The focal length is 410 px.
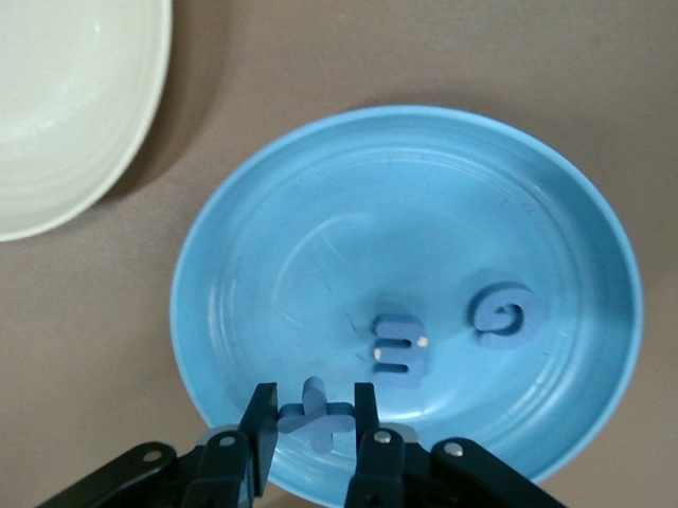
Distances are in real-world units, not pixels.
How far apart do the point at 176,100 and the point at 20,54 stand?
0.064 m

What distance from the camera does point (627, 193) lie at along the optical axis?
0.569 ft

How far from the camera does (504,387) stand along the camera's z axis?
0.201 m

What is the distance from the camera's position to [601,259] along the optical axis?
165 millimetres

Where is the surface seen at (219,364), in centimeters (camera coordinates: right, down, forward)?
(-5.9, 5.3, 19.8)

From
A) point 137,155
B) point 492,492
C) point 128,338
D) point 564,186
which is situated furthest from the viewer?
point 128,338

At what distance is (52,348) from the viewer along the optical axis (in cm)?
22.4

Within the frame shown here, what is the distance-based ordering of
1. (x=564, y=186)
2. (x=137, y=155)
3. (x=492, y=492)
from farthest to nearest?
(x=137, y=155), (x=564, y=186), (x=492, y=492)

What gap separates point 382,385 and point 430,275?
6.2cm

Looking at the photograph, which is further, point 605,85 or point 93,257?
point 93,257

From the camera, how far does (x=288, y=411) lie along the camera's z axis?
15.2cm

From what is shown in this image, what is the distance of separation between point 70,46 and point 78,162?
47mm

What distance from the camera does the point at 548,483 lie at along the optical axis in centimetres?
23.1

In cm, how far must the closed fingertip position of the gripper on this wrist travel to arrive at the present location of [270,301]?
5.5

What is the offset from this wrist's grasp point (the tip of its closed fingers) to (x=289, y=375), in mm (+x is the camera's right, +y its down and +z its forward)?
(-15, 1, 45)

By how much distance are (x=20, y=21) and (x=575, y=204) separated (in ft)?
0.757

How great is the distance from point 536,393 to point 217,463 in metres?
0.156

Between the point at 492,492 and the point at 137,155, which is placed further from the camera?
the point at 137,155

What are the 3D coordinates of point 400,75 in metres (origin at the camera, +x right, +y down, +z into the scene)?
(0.024, -0.073, 0.165)

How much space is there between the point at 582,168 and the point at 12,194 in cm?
24.9

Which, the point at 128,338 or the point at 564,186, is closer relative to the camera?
the point at 564,186

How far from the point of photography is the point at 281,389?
0.211 metres

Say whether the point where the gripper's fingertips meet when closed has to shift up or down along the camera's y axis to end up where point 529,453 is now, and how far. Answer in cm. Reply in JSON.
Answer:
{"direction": "down", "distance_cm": 3.6}

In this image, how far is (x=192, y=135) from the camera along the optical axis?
179mm

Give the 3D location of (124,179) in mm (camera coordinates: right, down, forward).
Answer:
(-100, -35, 188)

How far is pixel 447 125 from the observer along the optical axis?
0.485 ft

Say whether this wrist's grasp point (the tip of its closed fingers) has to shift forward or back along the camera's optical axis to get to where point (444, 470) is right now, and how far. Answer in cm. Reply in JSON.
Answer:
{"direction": "back", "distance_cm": 6.1}
